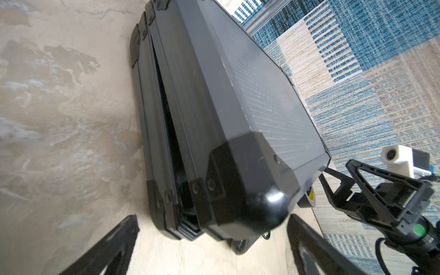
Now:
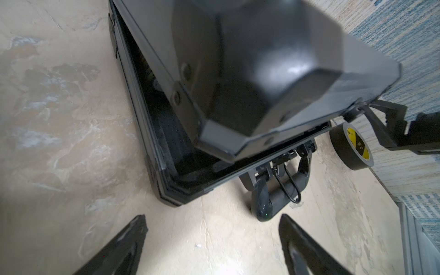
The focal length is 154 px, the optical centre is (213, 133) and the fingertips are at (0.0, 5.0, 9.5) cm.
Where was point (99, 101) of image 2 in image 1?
[93, 98]
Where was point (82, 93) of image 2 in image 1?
[75, 85]
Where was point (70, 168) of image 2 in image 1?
[43, 172]
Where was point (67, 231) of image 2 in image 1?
[26, 252]
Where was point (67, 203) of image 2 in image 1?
[31, 217]
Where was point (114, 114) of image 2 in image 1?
[107, 117]
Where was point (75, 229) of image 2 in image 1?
[36, 250]
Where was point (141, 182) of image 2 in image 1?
[123, 199]
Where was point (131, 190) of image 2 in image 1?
[112, 207]
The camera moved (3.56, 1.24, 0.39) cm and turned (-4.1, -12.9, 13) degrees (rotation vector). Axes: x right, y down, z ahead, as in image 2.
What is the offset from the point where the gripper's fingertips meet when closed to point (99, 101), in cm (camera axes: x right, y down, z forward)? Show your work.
Same point in image 1: (93, 98)
Lens distortion: small
Without the rotation = (93, 98) rotated by (4.1, 12.9, -13) degrees = (135, 113)
Shift in x = 135 - 99 = 36 px
Pixels from centre = 135 - 213 = -78 px
Depth = (focal length * move right - pixels from centre * move ahead) / shift = (154 * 3.56 - (-78) * 0.39) / 36 = (548.24 - (-30.42)) / 36 = 578.66 / 36 = 16.1 cm
Right of the camera = (x - centre x) * depth / focal length = (99 - 213) * 16.1 / 154 = -11.9 cm
Down from the camera = (y - centre y) * depth / focal length = (101 - 133) * 16.1 / 154 = -3.3 cm
From the fingertips = (right, down, depth) - fingertips = (-11.9, -3.3, 16.1) - (0.0, 5.0, 9.5) = (-11.9, -8.3, 6.6) cm
Between the fingers? no
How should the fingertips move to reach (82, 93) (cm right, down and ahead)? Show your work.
Same point in image 1: (75, 85)
Lens distortion: small
Without the rotation = (75, 85) rotated by (4.1, 12.9, -13) degrees = (119, 106)
Shift in x = 119 - 82 = 37 px
Pixels from centre = 119 - 213 = -94 px
Depth = (focal length * move right - pixels from centre * move ahead) / shift = (154 * 3.56 - (-94) * 0.39) / 37 = (548.24 - (-36.66)) / 37 = 584.9 / 37 = 15.8 cm
Right of the camera ~ -13.4 cm
Down from the camera ~ -3.9 cm
From the fingertips = (right, down, depth) - fingertips = (-13.4, -3.9, 15.8) - (0.0, 5.0, 9.5) = (-13.4, -8.9, 6.3) cm
Between the fingers? no
